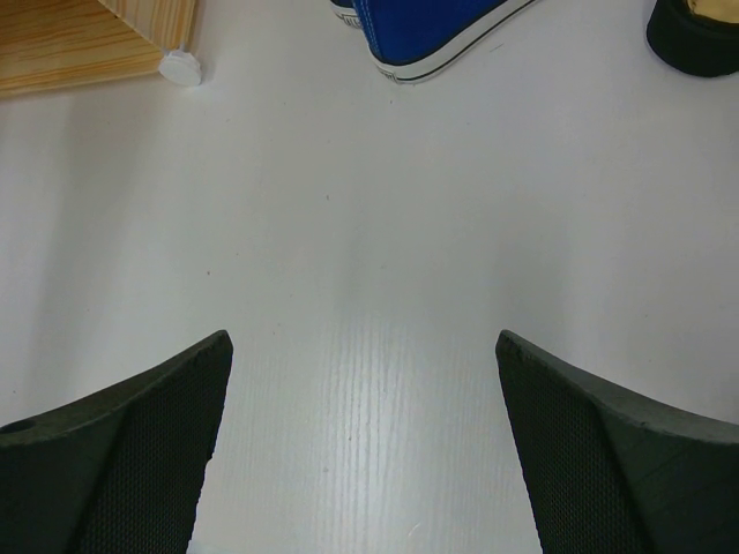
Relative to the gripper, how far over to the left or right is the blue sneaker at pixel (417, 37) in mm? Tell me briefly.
Maybe 38 mm right.
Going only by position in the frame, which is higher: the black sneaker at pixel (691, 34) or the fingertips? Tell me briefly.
The black sneaker at pixel (691, 34) is higher in the frame.
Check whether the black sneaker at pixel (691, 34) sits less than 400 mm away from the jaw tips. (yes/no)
yes
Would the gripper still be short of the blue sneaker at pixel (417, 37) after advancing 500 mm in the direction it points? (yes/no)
no
